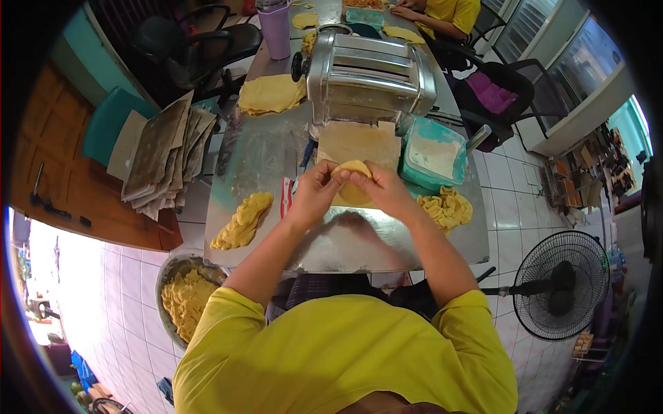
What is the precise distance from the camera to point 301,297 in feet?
1.60

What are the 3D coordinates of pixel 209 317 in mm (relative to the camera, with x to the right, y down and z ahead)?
(-177, 153, 232)

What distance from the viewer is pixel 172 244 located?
1.01m

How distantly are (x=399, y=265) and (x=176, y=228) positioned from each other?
1245 mm

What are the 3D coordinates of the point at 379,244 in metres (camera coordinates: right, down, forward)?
(0.094, 0.075, 0.437)

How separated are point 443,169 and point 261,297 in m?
0.49

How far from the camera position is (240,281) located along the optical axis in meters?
0.30

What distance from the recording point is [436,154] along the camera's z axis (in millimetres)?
484

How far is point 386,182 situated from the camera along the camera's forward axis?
0.992 ft

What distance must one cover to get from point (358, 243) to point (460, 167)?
0.28 metres

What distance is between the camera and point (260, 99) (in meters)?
0.48

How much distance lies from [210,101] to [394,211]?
37.00 inches

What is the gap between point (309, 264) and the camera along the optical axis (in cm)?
41.9

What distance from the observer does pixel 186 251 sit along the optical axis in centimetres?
59.0

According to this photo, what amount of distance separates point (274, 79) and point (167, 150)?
0.44 metres

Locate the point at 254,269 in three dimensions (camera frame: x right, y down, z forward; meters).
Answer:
(-0.125, 0.094, 0.303)

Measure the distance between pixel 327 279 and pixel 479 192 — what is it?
46.4cm

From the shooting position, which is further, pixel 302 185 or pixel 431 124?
pixel 431 124

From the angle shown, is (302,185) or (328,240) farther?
(328,240)

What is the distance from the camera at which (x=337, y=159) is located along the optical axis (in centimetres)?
43.5
